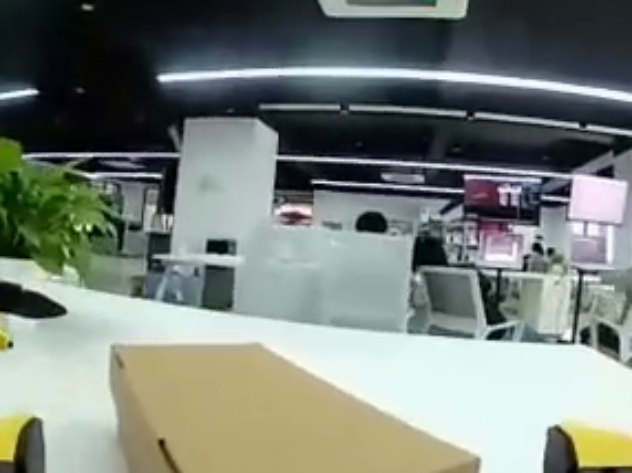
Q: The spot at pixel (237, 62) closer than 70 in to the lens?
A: nope
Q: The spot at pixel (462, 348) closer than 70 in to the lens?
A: yep
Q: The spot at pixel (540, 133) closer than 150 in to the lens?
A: nope
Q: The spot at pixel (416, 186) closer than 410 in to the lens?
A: yep
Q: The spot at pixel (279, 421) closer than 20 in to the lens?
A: yep
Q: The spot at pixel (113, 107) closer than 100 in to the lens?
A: nope
